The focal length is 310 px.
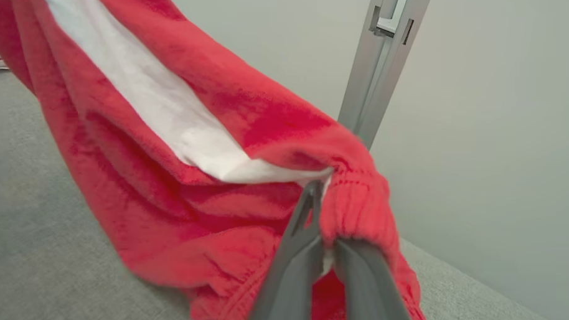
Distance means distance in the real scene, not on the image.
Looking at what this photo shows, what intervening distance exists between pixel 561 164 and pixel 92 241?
1.636 ft

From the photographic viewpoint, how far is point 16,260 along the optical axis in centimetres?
20.2

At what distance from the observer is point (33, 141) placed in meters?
0.293

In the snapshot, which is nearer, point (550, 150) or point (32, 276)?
point (32, 276)

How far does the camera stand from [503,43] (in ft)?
1.107

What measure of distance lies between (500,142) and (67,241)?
468 mm

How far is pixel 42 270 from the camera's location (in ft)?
0.656

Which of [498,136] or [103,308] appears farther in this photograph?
[498,136]

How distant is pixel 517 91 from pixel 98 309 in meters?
0.460

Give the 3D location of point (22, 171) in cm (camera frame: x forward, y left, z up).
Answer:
(26.2, 21.0, -0.9)

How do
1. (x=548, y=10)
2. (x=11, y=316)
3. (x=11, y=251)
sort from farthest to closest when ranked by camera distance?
1. (x=548, y=10)
2. (x=11, y=251)
3. (x=11, y=316)

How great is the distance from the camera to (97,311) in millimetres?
186

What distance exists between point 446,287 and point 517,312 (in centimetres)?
6.6

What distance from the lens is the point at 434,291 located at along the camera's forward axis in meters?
0.244

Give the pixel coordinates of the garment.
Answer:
(167, 204)

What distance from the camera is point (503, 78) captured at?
0.351m

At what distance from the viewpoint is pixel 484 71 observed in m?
0.359

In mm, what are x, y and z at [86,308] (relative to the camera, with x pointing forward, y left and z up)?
(186, 115, -87)
